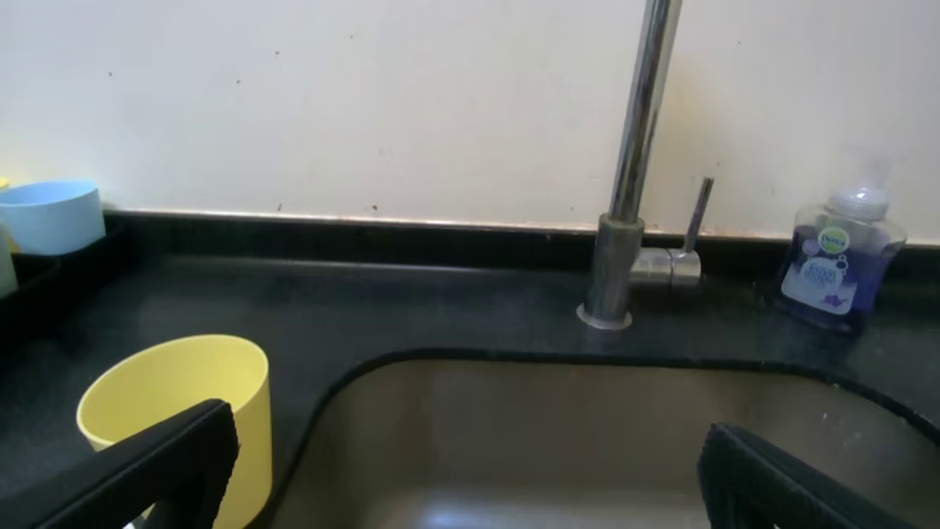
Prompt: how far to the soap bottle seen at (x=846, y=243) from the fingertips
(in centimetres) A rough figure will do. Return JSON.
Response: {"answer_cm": 45}

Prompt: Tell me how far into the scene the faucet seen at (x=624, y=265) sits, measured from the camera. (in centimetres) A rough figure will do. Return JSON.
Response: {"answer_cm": 39}

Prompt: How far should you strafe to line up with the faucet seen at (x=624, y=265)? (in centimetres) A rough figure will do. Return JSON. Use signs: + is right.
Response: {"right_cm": 12}

